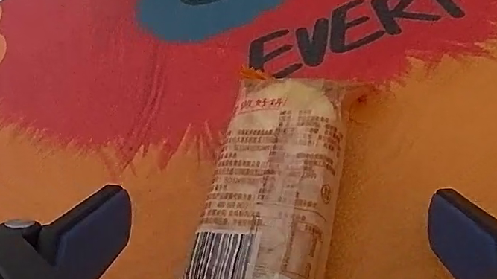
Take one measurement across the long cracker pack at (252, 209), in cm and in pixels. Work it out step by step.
Real size ≈ 3.9 cm
Endpoints: (205, 201), (333, 224)
Apparent size = √((333 − 205)² + (224 − 201)²) = 130 px
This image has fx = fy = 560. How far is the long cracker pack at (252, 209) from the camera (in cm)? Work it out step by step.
Distance from the camera = focal length × real size ÷ apparent size = 560 × 3.9 ÷ 130 = 16.8 cm
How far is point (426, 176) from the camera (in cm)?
17.5
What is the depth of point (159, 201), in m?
0.202
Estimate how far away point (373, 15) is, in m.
0.231
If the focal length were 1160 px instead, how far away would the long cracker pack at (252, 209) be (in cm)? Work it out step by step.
Distance from the camera = focal length × real size ÷ apparent size = 1160 × 3.9 ÷ 130 = 34.8 cm
